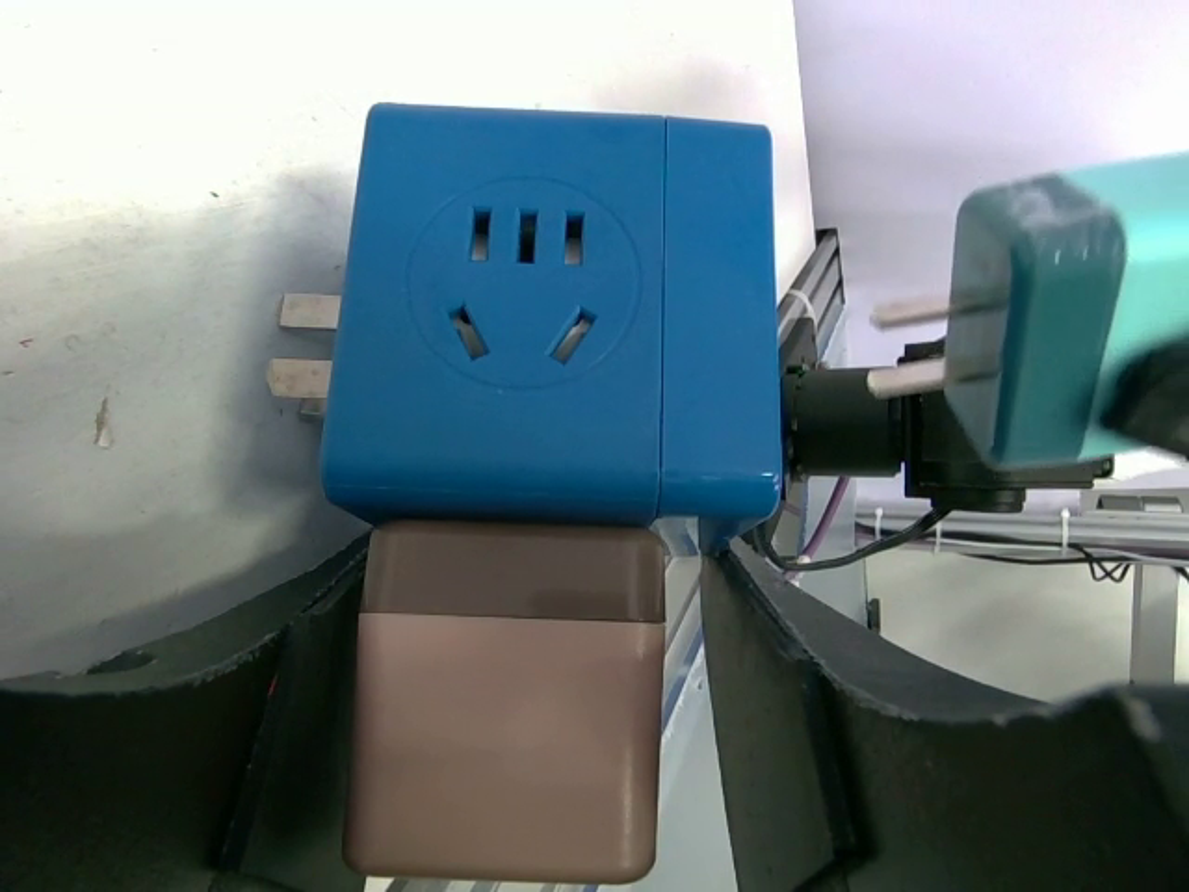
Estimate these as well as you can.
Input: If the image were mirrored left to right before planning, on which side, left or right, would the teal charger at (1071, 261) appear?
Output: left
Input: Sweeping your eyes right to left across the picture, which one do you see second, the teal charger or the blue cube socket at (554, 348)?
Output: the blue cube socket
